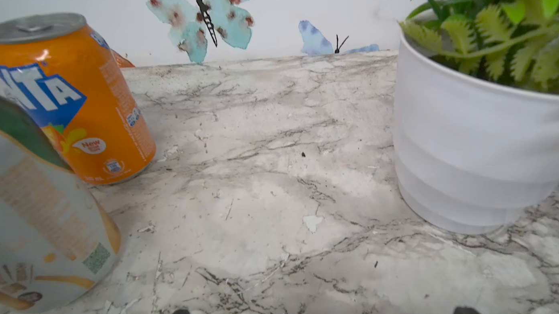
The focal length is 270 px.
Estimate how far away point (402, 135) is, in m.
0.183
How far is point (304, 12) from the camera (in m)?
0.414
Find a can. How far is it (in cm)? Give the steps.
Pixel: (23, 235)
Endpoints: (24, 112), (24, 311)
Apparent span = 311 - 112 = 199 px
Real span ≈ 10.3 cm
Distance from the camera = focal length · real span / apparent span = 270 · 10.3 / 199 = 14.0 cm
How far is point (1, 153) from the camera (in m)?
0.116
